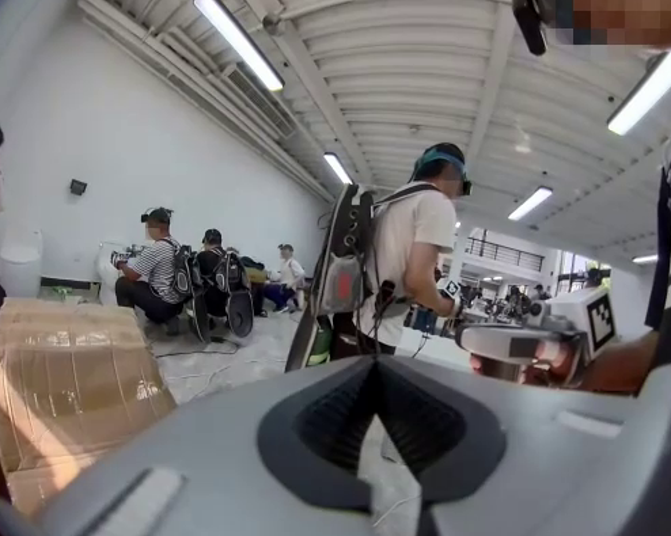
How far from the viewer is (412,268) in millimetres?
592

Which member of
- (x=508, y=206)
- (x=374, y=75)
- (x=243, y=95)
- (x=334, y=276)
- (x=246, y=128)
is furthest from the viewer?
(x=508, y=206)

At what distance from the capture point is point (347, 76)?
5.215ft

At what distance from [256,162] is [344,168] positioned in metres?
1.455

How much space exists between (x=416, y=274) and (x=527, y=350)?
46.4cm

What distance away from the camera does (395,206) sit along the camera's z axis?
62.6 centimetres

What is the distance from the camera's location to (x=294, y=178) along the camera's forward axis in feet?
12.839

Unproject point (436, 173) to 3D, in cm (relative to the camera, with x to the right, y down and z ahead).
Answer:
(38.9, -37.7, 69.1)

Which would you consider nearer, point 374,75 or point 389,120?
point 374,75

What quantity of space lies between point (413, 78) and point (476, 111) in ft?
2.321

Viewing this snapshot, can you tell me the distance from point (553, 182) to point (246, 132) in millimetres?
4268

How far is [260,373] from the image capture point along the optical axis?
1.547m

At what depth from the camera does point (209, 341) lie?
1740mm

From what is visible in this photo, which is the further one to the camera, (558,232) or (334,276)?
(558,232)

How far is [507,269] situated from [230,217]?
5.409 metres

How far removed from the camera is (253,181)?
123.76 inches

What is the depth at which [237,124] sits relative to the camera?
228.2 cm

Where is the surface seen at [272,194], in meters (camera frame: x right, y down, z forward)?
(-1.170, -1.316, 3.582)

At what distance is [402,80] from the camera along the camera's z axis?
56.33 inches

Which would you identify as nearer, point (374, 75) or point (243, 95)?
point (374, 75)

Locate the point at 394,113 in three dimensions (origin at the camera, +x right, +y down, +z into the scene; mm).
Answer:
(619, -1774, 1907)

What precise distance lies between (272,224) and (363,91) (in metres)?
2.729

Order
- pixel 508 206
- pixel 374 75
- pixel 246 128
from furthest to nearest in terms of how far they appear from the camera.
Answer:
1. pixel 508 206
2. pixel 246 128
3. pixel 374 75
